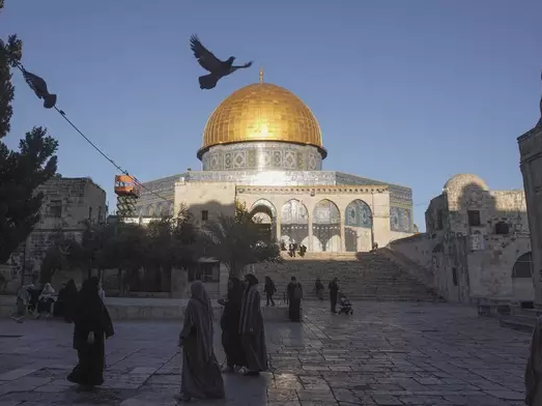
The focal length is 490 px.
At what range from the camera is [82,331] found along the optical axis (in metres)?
4.88

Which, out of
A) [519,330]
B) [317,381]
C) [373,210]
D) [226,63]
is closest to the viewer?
[317,381]

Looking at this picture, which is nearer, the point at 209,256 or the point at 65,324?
the point at 65,324

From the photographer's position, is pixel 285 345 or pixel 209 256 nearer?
pixel 285 345

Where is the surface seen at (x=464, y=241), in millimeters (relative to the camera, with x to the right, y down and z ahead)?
(7639, 1531, 19597)

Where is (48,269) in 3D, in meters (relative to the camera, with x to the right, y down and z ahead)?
(-9.61, 2.88, 21.03)

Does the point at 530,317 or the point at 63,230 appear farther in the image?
the point at 63,230

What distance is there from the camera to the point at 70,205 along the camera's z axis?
80.0ft

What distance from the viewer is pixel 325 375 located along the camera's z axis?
5625 mm

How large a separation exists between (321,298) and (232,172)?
65.0 ft

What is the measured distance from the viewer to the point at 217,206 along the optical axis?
3089 cm

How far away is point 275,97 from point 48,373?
38089 mm

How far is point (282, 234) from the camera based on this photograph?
3962 centimetres

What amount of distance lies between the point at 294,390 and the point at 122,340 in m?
4.70

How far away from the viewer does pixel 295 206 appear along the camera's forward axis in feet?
127

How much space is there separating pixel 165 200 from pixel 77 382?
42649 mm

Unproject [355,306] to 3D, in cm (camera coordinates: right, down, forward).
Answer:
(313, 380, 1823)

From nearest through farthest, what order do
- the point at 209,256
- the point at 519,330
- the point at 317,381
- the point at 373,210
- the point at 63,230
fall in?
the point at 317,381 < the point at 519,330 < the point at 209,256 < the point at 63,230 < the point at 373,210

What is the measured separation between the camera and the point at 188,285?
72.6 feet

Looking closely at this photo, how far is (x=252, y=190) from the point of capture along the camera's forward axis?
3367cm

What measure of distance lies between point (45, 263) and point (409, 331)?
16478mm

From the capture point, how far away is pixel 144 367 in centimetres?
599

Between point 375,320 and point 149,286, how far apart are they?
1275 centimetres
